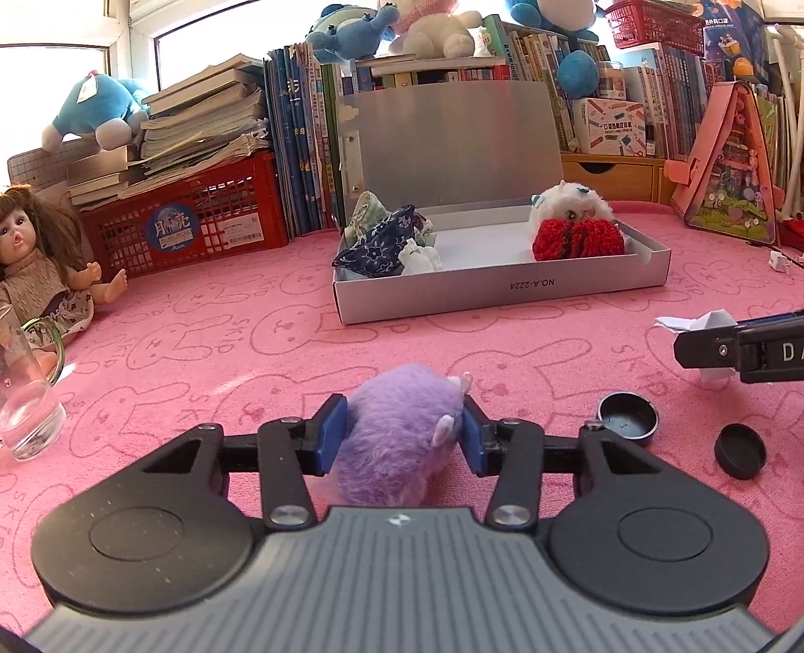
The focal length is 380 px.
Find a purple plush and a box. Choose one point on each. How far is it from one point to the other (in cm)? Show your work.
Purple plush: at (403, 422), depth ≈ 12.4 cm
Box: at (607, 125), depth ≈ 47.9 cm
Difference across the image ≈ 47.1 cm
Depth difference = 47.9 − 12.4 = 35.5 cm
Distance = √(difference across the image² + depth difference²) = √(47.1² + 35.5²) = 59.0 cm
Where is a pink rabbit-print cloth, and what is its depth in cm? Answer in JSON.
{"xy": [241, 343], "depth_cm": 27.8}
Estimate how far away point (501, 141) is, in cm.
47.8
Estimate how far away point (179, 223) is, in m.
0.495
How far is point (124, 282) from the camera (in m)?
0.380
